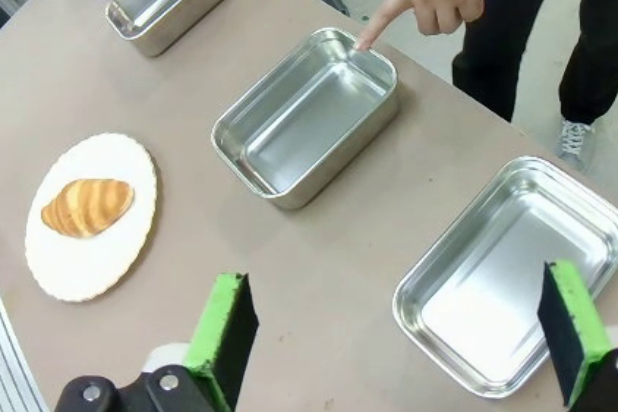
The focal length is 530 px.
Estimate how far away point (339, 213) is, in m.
0.52
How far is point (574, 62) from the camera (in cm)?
119.8
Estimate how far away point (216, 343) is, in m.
0.11
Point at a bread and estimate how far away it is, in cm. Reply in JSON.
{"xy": [87, 206], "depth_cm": 56.3}
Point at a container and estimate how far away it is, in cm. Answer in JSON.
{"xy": [292, 132], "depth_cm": 57.8}
